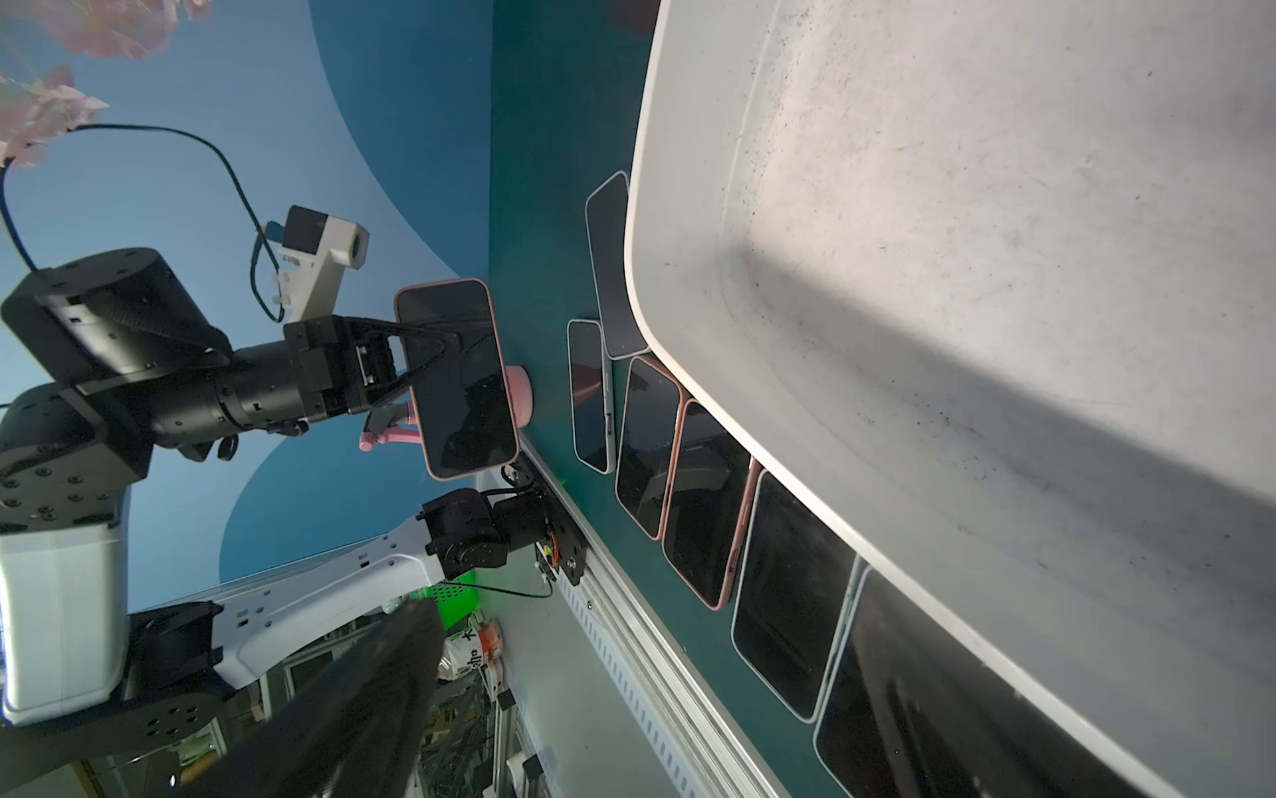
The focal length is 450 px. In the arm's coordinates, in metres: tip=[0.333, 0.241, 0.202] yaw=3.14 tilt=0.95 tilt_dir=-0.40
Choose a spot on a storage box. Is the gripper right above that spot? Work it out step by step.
Storage box: pixel (663, 276)
Spot straight below the gripper: (954, 464)
Gap right in the image ≈ -0.148 m
Gap up in the image ≈ 0.085 m
Image right, in the arm's axes = (cos(yaw), sin(yaw)) = (cos(3.14), sin(3.14)) = (-1.000, 0.002)
Image up, in the arm's axes = (-sin(yaw), cos(yaw)) = (-0.002, -1.000)
Move = gap right * image right + gap up * image up = -0.148 * (-1.000, 0.002) + 0.085 * (-0.002, -1.000) = (0.148, -0.085) m
Target = tip + move = (0.333, 0.241) + (0.148, -0.085) = (0.481, 0.156) m
Distance to move = sqrt(0.148^2 + (-0.085)^2) = 0.171 m
Lined up (within 0.02 m)? 0.171 >= 0.02, so no
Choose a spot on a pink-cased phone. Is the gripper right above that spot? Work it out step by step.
Pink-cased phone: pixel (459, 376)
Spot straight below the gripper: (954, 464)
Gap right in the image ≈ -0.291 m
Gap up in the image ≈ 0.017 m
Image right, in the arm's axes = (cos(yaw), sin(yaw)) = (cos(3.14), sin(3.14)) = (-1.000, 0.002)
Image up, in the arm's axes = (-sin(yaw), cos(yaw)) = (-0.002, -1.000)
Move = gap right * image right + gap up * image up = -0.291 * (-1.000, 0.002) + 0.017 * (-0.002, -1.000) = (0.291, -0.018) m
Target = tip + move = (0.333, 0.241) + (0.291, -0.018) = (0.624, 0.223) m
Distance to move = sqrt(0.291^2 + (-0.018)^2) = 0.292 m
Lined up (within 0.02 m)? 0.292 >= 0.02, so no
